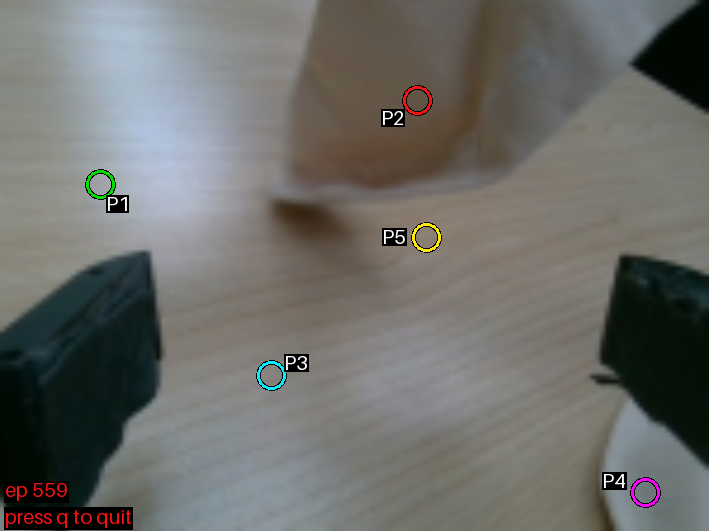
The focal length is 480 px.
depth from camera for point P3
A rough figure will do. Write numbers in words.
thirteen centimetres
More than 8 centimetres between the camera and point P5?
yes
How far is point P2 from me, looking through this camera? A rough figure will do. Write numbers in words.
fourteen centimetres
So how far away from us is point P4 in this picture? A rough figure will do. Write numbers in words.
fifteen centimetres
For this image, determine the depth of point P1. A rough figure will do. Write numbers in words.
sixteen centimetres
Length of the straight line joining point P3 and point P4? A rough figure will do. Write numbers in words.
twelve centimetres
